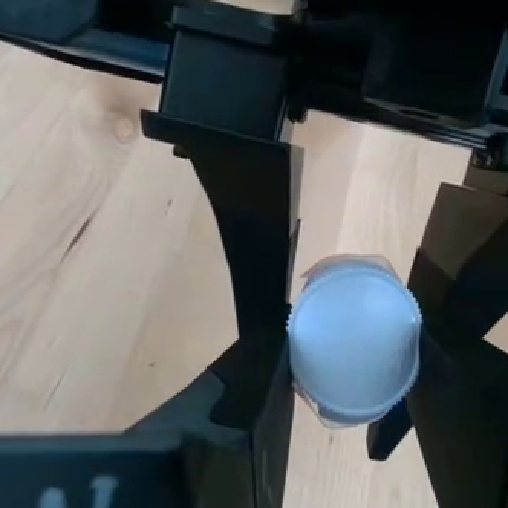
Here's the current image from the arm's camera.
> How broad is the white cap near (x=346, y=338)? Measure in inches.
1.0 in
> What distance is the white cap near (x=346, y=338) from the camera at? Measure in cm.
9.0 cm
